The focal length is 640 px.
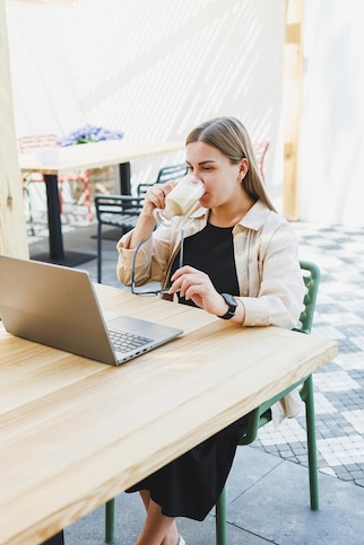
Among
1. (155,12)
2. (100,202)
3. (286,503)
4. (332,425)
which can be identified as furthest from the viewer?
(155,12)

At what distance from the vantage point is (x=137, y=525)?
2.02 m

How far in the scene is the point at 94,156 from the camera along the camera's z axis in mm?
5487

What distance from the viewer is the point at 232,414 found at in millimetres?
1142

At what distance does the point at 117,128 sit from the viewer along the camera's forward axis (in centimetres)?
832

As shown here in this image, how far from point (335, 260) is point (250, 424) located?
12.0ft

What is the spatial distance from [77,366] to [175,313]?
40cm

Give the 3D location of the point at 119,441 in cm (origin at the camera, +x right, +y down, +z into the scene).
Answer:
(-10, 27, 103)

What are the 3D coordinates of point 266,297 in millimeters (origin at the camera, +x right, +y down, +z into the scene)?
(209, 62, 1600)

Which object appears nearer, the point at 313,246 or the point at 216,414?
the point at 216,414

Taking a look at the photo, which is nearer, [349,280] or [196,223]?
[196,223]

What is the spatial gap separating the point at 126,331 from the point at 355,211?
4981 millimetres

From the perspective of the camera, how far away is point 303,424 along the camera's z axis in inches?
103

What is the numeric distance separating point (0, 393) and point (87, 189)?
603cm

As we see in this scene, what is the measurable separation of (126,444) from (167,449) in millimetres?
68

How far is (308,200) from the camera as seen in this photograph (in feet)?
21.0

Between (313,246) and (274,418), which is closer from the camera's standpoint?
(274,418)

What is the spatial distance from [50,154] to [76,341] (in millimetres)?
3845

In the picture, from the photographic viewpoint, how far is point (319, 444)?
246cm

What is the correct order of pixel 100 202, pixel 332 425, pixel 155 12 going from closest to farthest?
pixel 332 425, pixel 100 202, pixel 155 12

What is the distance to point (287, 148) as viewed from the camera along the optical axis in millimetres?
6244

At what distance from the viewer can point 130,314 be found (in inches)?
65.3

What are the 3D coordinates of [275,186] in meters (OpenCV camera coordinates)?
(0.97, -0.90, 6.74)
